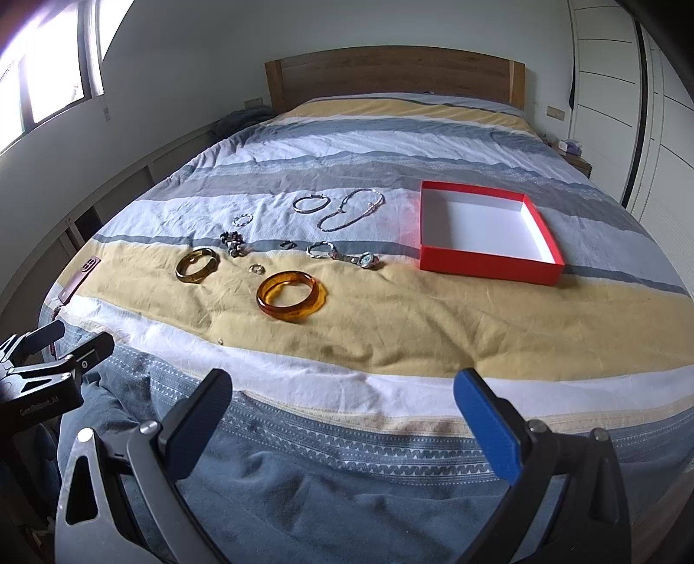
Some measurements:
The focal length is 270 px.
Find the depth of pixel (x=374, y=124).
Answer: 102 centimetres
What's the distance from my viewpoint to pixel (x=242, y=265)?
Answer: 38 centimetres
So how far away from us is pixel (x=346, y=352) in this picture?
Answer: 26 centimetres
